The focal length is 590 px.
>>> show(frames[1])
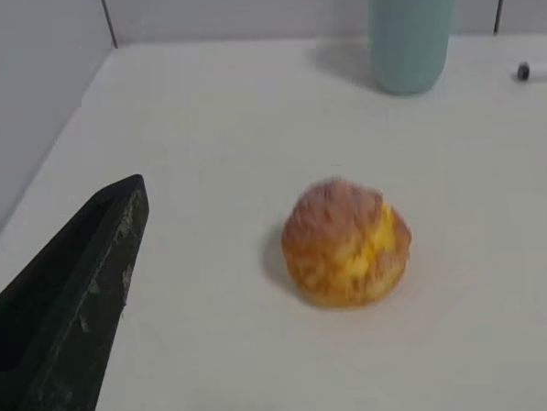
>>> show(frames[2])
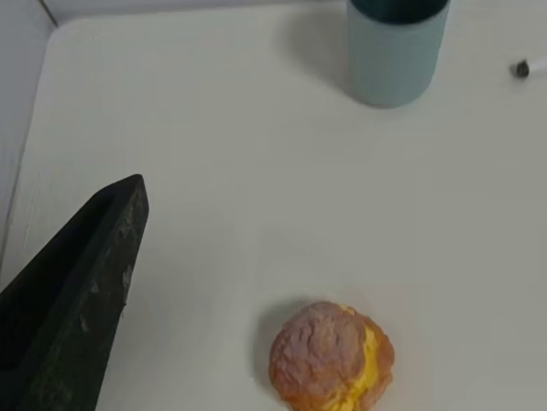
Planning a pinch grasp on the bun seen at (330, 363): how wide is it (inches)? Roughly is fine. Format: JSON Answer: {"estimate_in": 3}
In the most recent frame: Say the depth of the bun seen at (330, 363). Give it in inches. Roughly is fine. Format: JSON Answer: {"estimate_in": 14}
